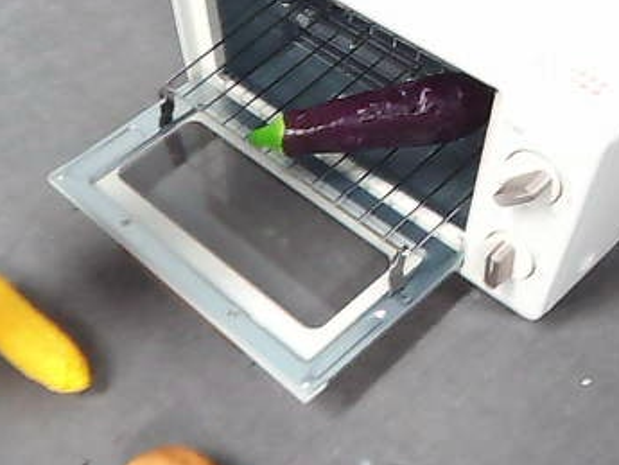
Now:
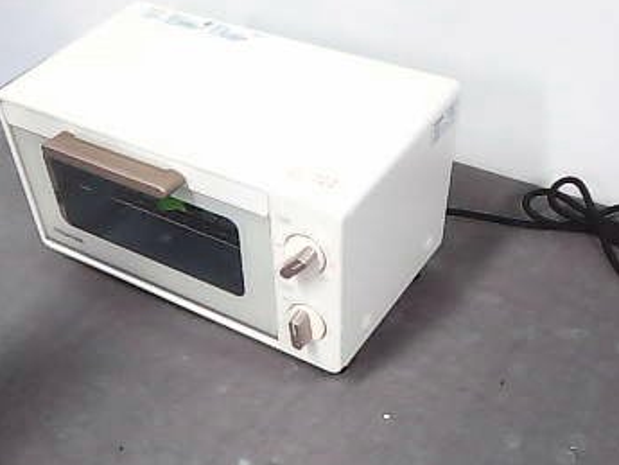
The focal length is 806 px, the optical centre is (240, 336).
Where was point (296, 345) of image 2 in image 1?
[490, 282]
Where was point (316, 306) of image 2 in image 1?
[529, 241]
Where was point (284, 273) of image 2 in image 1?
[498, 199]
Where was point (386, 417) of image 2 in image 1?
[585, 383]
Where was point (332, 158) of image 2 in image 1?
[607, 47]
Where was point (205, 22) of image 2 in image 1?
out of view
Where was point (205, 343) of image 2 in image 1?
[369, 246]
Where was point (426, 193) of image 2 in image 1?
out of view
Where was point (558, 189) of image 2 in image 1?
out of view
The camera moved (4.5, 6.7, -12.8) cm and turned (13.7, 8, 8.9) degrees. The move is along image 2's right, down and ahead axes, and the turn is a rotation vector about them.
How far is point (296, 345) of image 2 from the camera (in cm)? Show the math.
Match in image 1: (490, 282)
Lens distortion: small
Corrected for the turn = (490, 282) rotated by (-13.7, -8, -8.9) degrees = (376, 446)
Disparity in y = 446 − 345 = 101 px
Pixels from centre = 446 − 336 = 110 px
Depth = (focal length × move down − pixels from centre × move ahead) ÷ disparity = (806 × 6.7 − 110 × (-12.8)) ÷ 101 = (5400.2 − (-1408)) ÷ 101 = 6808.2 ÷ 101 = 67.4 cm
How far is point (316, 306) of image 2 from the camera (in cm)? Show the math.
Match in image 1: (529, 241)
Lens distortion: small
Corrected for the turn = (529, 241) rotated by (-13.7, -8, -8.9) degrees = (404, 401)
Disparity in y = 401 − 306 = 95 px
Pixels from centre = 401 − 336 = 65 px
Depth = (focal length × move down − pixels from centre × move ahead) ÷ disparity = (806 × 6.7 − 65 × (-12.8)) ÷ 95 = (5400.2 − (-832)) ÷ 95 = 6232.2 ÷ 95 = 65.6 cm
